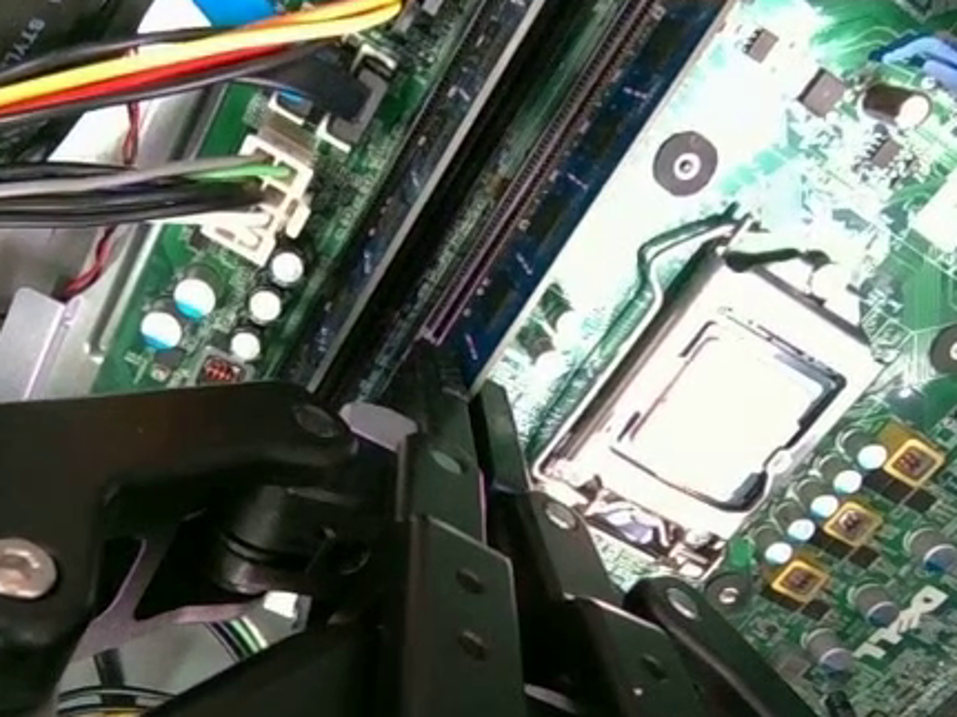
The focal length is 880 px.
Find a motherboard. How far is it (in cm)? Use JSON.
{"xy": [740, 200], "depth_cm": 16.6}
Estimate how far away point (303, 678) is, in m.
0.08
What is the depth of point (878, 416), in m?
0.19
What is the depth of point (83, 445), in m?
0.09
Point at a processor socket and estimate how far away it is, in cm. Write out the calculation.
Pixel: (747, 369)
Edges: (613, 536), (805, 291)
Size in the image = √((805 - 613)² + (536 - 291)²) = 311 px
True size ≈ 6.6 cm
Depth = focal length × true size / size in the image = 880 × 6.6 / 311 = 18.7 cm
